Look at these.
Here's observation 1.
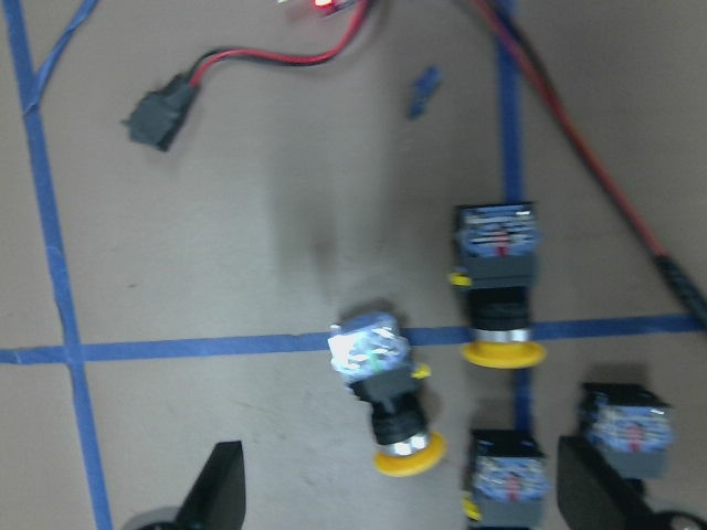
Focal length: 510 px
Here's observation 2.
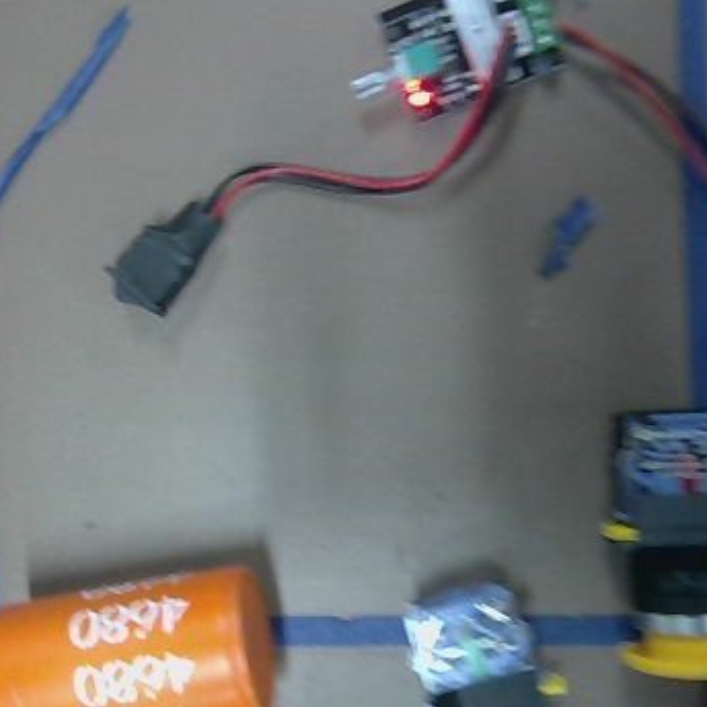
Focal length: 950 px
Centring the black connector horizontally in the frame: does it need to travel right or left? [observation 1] Right
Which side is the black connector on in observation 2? Left
